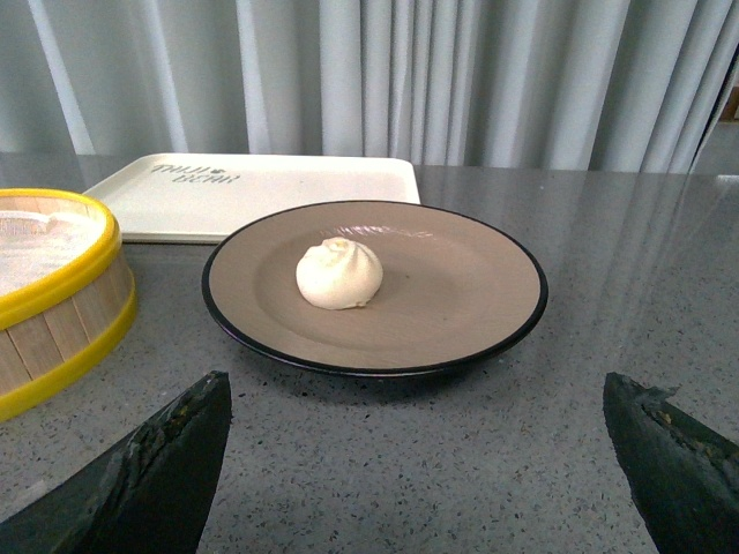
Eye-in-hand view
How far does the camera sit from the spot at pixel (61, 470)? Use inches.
8.8
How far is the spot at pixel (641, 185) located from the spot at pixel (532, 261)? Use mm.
425
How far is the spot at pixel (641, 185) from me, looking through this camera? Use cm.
63.0
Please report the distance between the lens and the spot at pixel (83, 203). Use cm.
35.0
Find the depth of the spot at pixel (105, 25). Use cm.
64.3
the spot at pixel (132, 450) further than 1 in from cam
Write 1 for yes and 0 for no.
1
